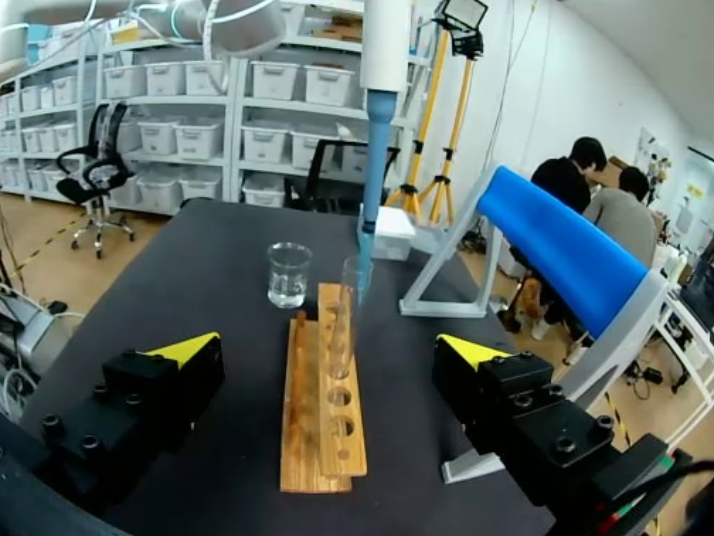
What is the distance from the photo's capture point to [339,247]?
0.63 metres

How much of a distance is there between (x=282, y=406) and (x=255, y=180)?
1.92m

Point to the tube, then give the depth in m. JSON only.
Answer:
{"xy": [350, 305], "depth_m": 0.216}

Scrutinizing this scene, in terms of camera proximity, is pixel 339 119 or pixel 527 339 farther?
pixel 339 119

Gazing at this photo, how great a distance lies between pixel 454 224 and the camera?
418mm

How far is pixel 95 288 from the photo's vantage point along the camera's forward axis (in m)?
1.22

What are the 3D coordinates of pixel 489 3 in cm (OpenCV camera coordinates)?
(119.0, -211.7, 156.2)

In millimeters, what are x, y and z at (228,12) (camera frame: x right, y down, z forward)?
(-153, -312, 241)

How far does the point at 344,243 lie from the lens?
2.146 ft

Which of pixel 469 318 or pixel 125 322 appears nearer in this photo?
pixel 125 322

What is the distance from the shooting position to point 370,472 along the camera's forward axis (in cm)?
26.0

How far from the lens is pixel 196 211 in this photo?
2.098 feet

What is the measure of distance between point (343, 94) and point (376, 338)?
1.61 m

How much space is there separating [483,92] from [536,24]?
3.254 feet

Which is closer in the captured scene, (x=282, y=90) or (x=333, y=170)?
(x=333, y=170)

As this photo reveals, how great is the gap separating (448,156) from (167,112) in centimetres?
215.7

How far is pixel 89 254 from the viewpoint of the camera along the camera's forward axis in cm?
140.4

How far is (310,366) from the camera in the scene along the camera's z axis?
0.35 metres
